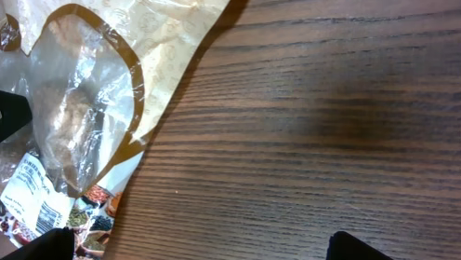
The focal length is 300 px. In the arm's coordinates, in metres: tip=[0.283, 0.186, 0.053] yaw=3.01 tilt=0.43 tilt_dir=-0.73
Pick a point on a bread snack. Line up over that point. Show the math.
Bread snack: at (89, 46)
Going straight down, the gripper lands at: (246, 182)
Gap right in the picture ≈ -0.079 m
Gap up in the picture ≈ 0.067 m
Picture right, in the arm's axes = (cos(yaw), sin(yaw)) = (cos(3.01), sin(3.01)) = (-0.991, 0.131)
Picture up, in the arm's axes = (-sin(yaw), cos(yaw)) = (-0.131, -0.991)
Move = gap right × picture right + gap up × picture up = -0.079 × (-0.991, 0.131) + 0.067 × (-0.131, -0.991) = (0.070, -0.077) m
Goal = tip + move = (0.283, 0.186) + (0.070, -0.077) = (0.353, 0.109) m
Length of the move = √(0.070² + (-0.077)²) = 0.104 m
Lined up before moving (within 0.02 m)? 0.104 ≥ 0.02, so no
